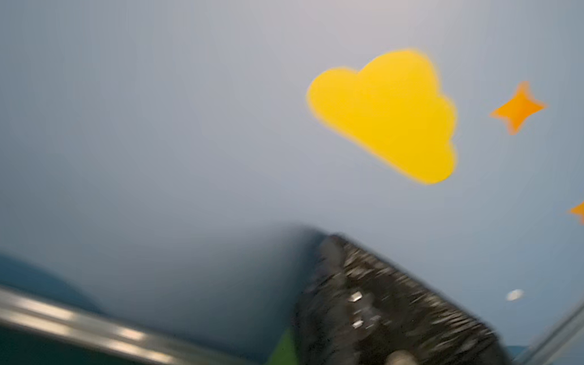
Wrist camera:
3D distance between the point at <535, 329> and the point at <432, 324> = 36 centimeters
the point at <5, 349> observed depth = 52 centimeters
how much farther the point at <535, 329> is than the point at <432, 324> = 20 centimeters
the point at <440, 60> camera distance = 48 centimeters
